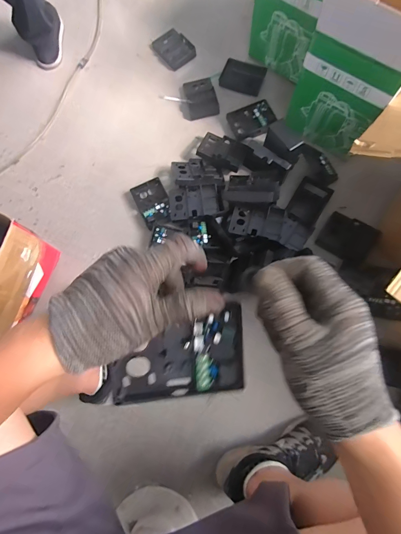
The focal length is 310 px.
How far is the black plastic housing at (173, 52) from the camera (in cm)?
94.3
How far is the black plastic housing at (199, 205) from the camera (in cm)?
80.7
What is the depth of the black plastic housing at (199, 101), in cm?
89.7
